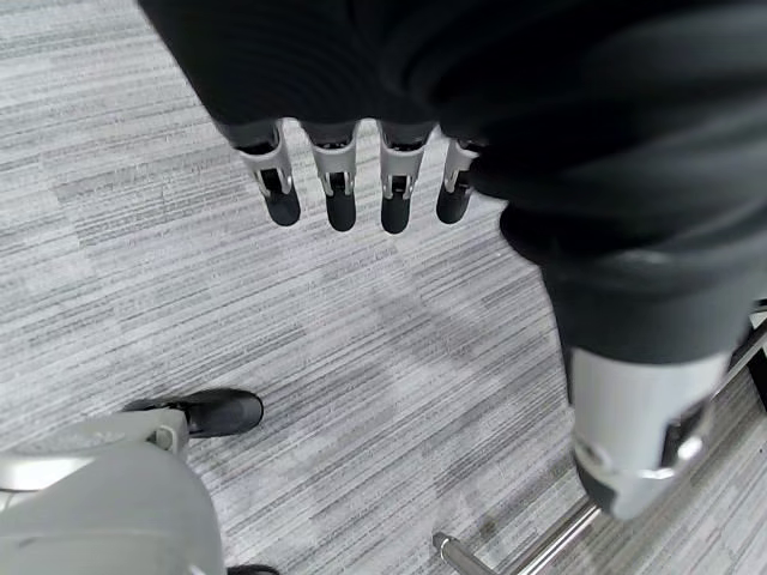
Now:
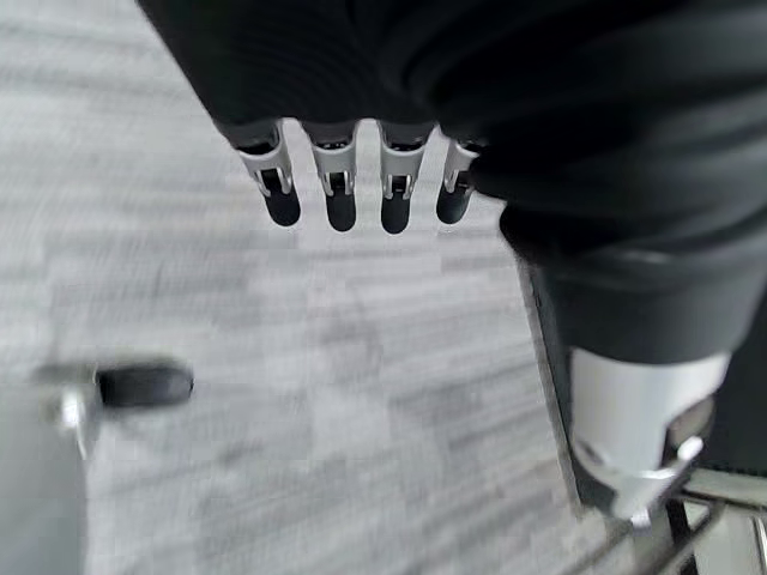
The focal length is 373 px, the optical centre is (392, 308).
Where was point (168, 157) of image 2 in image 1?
[138, 85]
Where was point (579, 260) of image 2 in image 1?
on the gripper
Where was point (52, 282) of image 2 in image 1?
[74, 224]
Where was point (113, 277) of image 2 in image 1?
[126, 209]
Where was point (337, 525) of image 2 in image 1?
[395, 393]
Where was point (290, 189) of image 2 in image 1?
on the gripper
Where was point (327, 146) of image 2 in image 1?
on the gripper
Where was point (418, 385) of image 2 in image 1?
[442, 257]
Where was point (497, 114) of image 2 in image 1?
on the gripper
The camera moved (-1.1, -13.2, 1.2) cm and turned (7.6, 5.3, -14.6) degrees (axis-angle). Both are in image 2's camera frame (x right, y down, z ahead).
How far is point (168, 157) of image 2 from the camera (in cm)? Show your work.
Same point in image 1: (138, 85)
Lens distortion: small
Without the rotation = (138, 85) rotated by (-7.6, -5.3, 14.6) degrees = (166, 78)
Disparity in y = 78 - 157 = -79 px
Pixels from centre = 78 - 308 = -230 px
Depth = (focal length * move down - pixels from centre * move ahead) / disparity = (373 * (-13.2) - (-230) * 1.2) / (-79) = (-4923.6 - (-276)) / (-79) = -4647.6 / (-79) = 58.8 cm
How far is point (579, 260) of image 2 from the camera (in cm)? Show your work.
Same point in image 1: it moves with the camera, so can't triangulate
Estimated depth: about 4.6 cm
